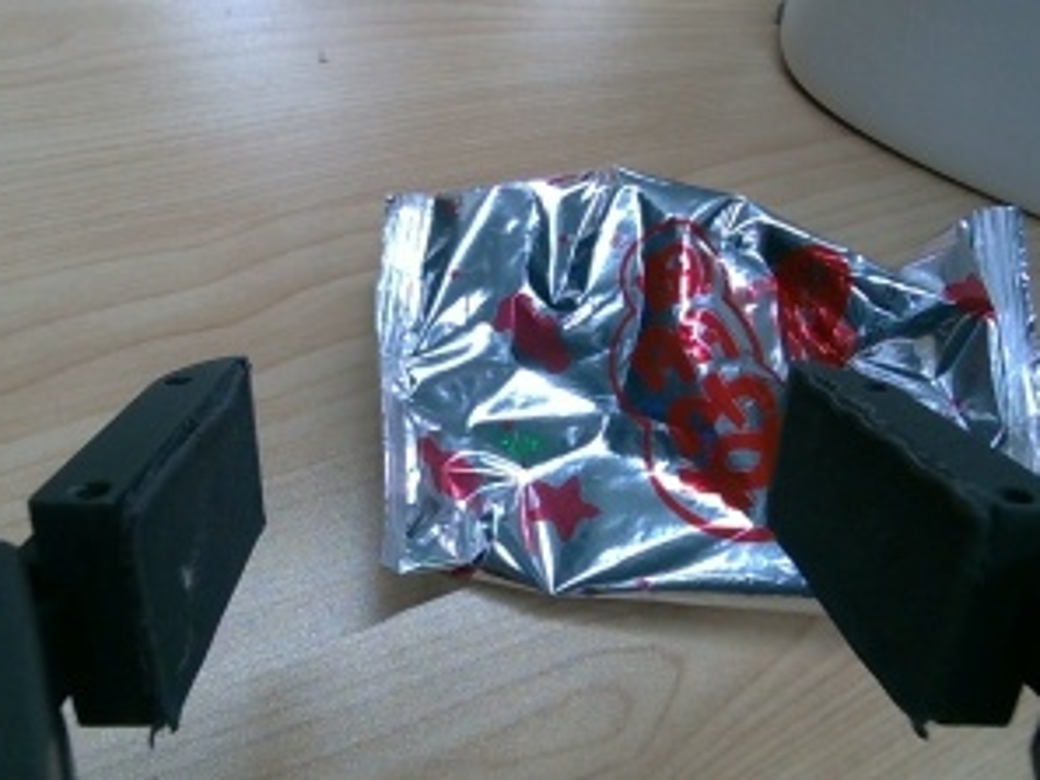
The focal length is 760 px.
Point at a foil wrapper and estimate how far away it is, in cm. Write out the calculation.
Pixel: (607, 302)
Opposite edges: (701, 598), (725, 193)
Size in the image = √((725 - 701)² + (598 - 193)²) = 406 px
Real size ≈ 9.1 cm
Depth = focal length · real size / size in the image = 760 · 9.1 / 406 = 17.0 cm
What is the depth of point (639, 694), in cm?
14.8
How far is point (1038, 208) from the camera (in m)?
0.251
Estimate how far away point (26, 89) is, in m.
0.217
